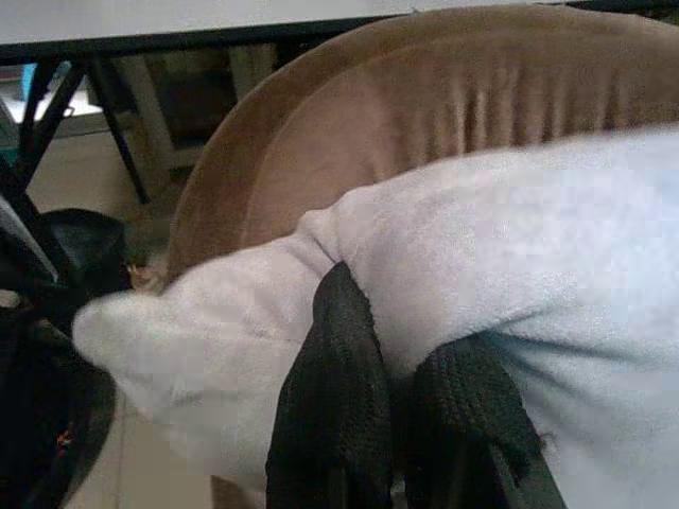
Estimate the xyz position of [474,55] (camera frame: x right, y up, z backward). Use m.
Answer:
(0.167, 0.257, -0.543)

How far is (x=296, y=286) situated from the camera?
4.44 inches

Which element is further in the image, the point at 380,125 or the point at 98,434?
the point at 98,434

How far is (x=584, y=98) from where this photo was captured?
1.793 feet

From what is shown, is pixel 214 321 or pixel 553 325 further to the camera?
pixel 214 321

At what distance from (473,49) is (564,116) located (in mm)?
146

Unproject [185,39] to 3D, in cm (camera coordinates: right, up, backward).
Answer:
(-20.7, 28.6, -55.9)

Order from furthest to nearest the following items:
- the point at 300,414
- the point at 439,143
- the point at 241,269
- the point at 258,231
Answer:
the point at 439,143 → the point at 258,231 → the point at 241,269 → the point at 300,414

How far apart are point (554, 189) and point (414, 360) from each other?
3.8cm

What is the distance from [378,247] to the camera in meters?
0.086

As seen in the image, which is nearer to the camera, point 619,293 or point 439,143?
point 619,293

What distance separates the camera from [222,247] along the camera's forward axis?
421 millimetres

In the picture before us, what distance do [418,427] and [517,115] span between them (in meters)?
0.574

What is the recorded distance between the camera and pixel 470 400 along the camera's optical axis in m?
0.061

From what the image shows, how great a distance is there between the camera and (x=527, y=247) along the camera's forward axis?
0.069 metres

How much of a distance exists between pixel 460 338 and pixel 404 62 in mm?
537

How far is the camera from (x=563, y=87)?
0.547m

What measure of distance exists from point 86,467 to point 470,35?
105.9cm

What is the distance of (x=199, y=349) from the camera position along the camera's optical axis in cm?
10.4

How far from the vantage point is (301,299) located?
0.110 m

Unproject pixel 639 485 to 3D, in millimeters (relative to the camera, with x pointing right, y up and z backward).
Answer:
(57, -44, -83)

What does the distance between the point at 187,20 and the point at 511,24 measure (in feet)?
1.399

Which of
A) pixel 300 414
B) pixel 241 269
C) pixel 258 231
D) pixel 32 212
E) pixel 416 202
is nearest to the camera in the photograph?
pixel 300 414
